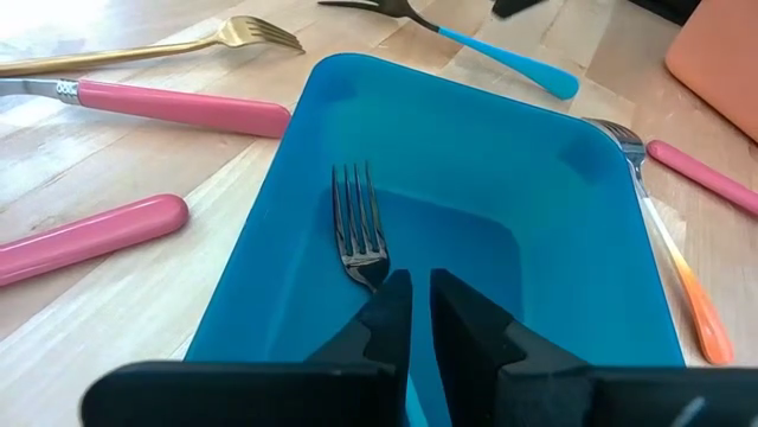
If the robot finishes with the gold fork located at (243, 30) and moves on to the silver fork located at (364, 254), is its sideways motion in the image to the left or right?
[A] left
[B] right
B

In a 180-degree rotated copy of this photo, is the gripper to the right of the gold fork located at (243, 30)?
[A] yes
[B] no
B

